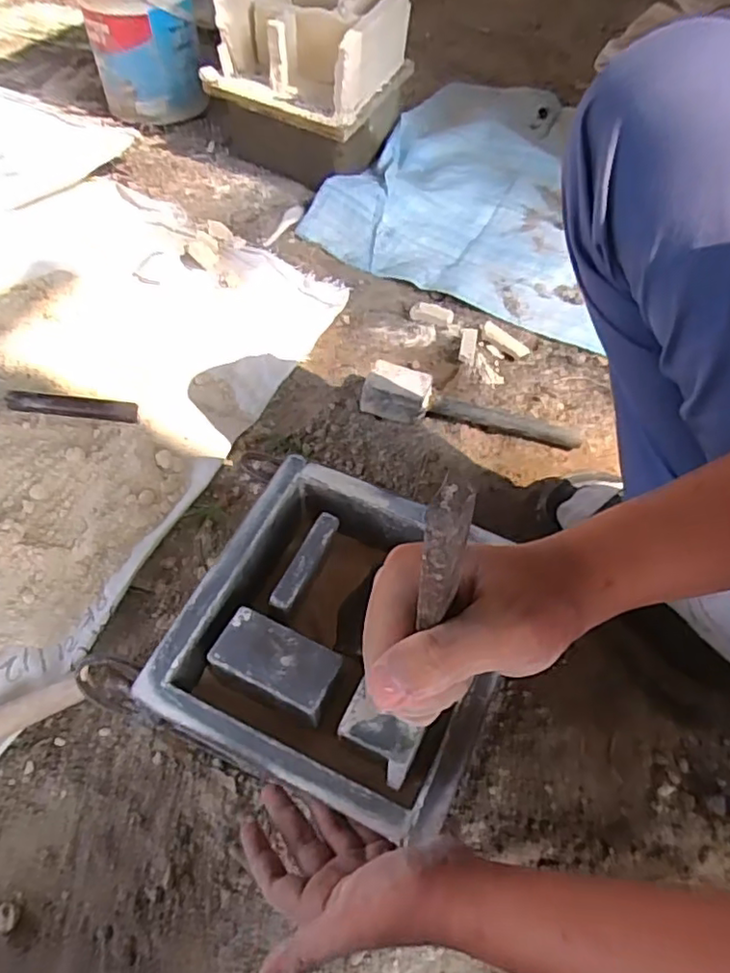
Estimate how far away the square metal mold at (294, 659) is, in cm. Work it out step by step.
Edge pixels: (195, 588), (476, 748)
Real span parallel to the image plane ≈ 26.9 cm
Span in the image = √((476 − 195)² + (748 − 588)²) = 323 px
Focal length ≈ 620 px
Distance from the camera = focal length × real span / span in the image = 620 × 26.9 / 323 = 51.6 cm
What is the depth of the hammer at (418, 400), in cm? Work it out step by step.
Edge pixels: (364, 383), (580, 447)
Real span parallel to the image plane ≈ 27.1 cm
Span in the image = √((580 − 364)² + (447 − 383)²) = 225 px
Distance from the camera = focal length × real span / span in the image = 620 × 27.1 / 225 = 74.7 cm
